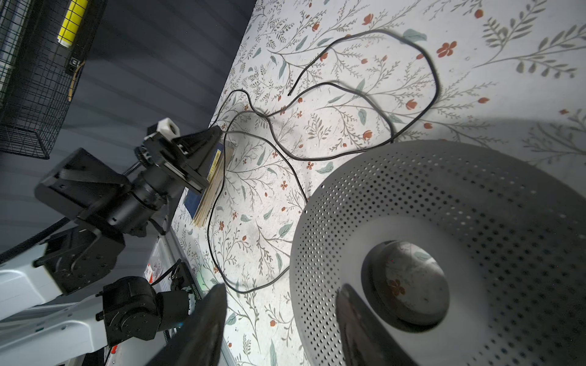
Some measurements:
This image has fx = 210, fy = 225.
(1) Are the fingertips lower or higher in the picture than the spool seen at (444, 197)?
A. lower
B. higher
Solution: A
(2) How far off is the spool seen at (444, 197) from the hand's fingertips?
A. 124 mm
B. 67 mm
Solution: A
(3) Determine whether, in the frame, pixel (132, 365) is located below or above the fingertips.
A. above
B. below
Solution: B
